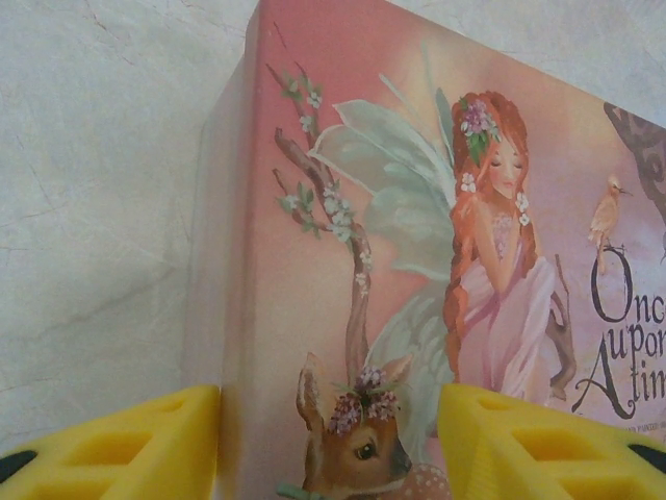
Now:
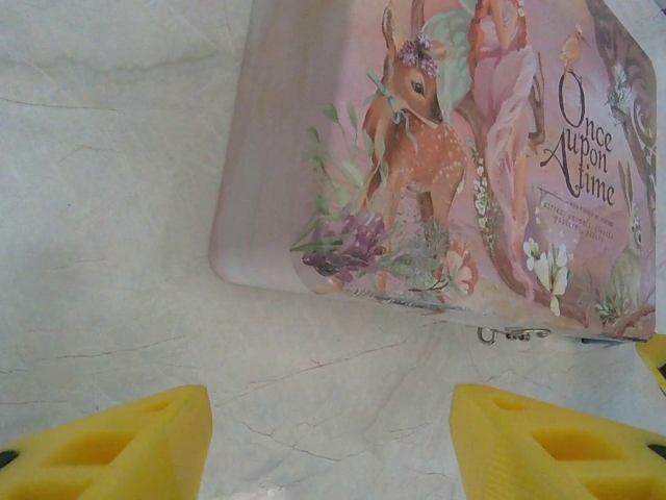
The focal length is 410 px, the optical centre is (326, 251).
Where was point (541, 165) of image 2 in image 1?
[574, 409]
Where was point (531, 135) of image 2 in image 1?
[554, 380]
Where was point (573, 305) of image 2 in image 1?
out of view
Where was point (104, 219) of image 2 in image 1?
out of view
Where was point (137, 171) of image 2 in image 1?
hidden
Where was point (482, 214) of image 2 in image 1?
out of view
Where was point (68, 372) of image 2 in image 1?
out of view
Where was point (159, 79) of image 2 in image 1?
[102, 325]
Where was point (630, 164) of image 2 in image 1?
out of view
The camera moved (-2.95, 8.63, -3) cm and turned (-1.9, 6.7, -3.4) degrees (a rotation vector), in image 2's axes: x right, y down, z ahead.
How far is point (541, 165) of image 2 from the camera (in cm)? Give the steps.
Same point in image 1: (574, 409)
Lens distortion: small
Without the rotation = (574, 409) rotated by (1.9, -6.7, 3.4) degrees = (502, 397)
Shift in y = 397 − 165 = 232 px
Pixels from centre = 397 − 251 = 146 px
Depth = (focal length × move down − pixels from centre × move ahead) ÷ shift = (410 × 8.63 − 146 × (-3)) ÷ 232 = (3538.3 − (-438)) ÷ 232 = 3976.3 ÷ 232 = 17.1 cm
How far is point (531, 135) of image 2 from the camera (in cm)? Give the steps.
Same point in image 1: (554, 380)
Lens distortion: small
Without the rotation = (554, 380) rotated by (1.9, -6.7, 3.4) degrees = (486, 370)
Shift in y = 370 − 135 = 235 px
Pixels from centre = 370 − 251 = 119 px
Depth = (focal length × move down − pixels from centre × move ahead) ÷ shift = (410 × 8.63 − 119 × (-3)) ÷ 235 = (3538.3 − (-357)) ÷ 235 = 3895.3 ÷ 235 = 16.6 cm
